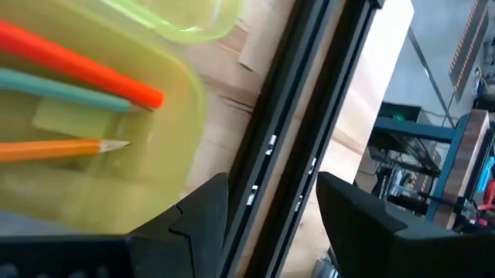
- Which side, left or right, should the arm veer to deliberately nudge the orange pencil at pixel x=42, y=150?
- Left
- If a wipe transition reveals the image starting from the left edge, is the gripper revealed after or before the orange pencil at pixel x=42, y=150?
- After
